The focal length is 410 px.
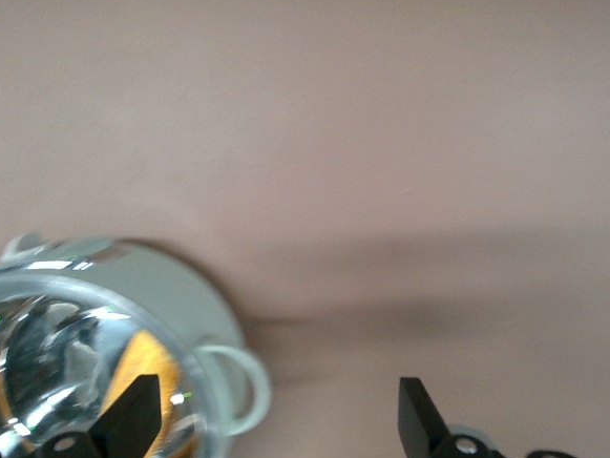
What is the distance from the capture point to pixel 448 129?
382 mm

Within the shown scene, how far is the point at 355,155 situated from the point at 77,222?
276mm

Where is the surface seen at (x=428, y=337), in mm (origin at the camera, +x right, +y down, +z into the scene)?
(125, 110, 405)

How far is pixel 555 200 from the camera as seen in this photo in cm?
38.8

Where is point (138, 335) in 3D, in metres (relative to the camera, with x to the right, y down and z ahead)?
(-0.146, 0.093, 0.353)

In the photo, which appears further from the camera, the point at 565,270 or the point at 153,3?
the point at 565,270

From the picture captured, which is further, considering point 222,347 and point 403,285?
point 403,285

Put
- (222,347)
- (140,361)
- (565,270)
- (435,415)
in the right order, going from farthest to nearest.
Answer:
(565,270) → (140,361) → (222,347) → (435,415)

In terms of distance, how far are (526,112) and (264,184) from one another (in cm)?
25.6

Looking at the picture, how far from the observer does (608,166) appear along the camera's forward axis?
38.4 centimetres

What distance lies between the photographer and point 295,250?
39.6cm

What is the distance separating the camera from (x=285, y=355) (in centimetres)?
40.8

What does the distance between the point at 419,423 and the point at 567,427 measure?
0.41 meters

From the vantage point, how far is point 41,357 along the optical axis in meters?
0.36

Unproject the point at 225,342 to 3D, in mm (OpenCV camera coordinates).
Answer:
(-59, 84, 298)

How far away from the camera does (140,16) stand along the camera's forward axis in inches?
14.70

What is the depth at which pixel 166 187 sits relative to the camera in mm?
390

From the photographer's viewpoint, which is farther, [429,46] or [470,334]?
[470,334]

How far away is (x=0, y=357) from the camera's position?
0.34 meters

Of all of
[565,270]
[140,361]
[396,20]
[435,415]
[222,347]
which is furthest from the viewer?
[565,270]

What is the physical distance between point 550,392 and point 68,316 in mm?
478

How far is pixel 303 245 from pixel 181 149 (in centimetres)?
14.7

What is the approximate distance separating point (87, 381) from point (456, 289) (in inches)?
14.28
